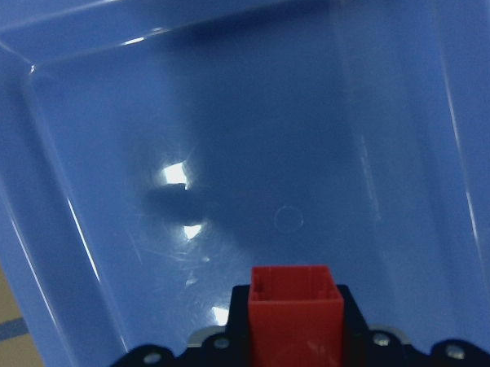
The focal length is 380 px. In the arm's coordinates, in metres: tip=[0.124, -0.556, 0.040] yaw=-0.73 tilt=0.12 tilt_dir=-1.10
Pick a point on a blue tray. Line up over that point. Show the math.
Blue tray: pixel (324, 123)
Going straight down, the gripper lands at: (289, 308)
Error right in the image ≈ 0.026 m
Error up in the image ≈ 0.077 m
Image right, in the arm's axes = (cos(yaw), sin(yaw)) = (cos(-0.73), sin(-0.73)) = (0.745, -0.667)
Image up, in the arm's axes = (-sin(yaw), cos(yaw)) = (0.667, 0.745)
Move = error right × image right + error up × image up = 0.026 × (0.745, -0.667) + 0.077 × (0.667, 0.745) = (0.071, 0.040) m
Goal = tip + move = (0.124, -0.556) + (0.071, 0.040) = (0.195, -0.516) m
Distance to move = √(0.071² + 0.040²) = 0.081 m
Lined up already (within 0.02 m)? 0.081 ≥ 0.02, so no
